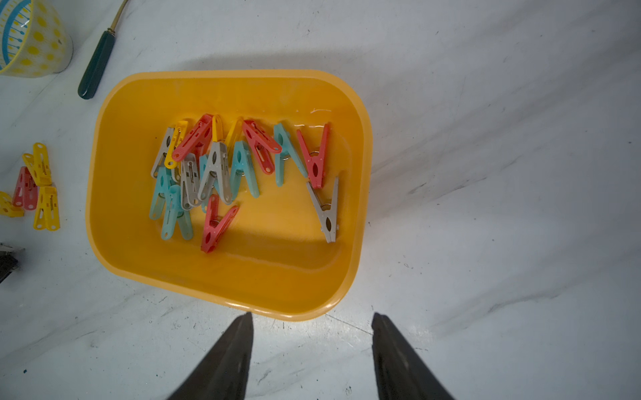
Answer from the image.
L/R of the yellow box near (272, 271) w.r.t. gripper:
left
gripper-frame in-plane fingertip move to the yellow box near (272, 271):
left by 1.6 inches and down by 2.6 inches
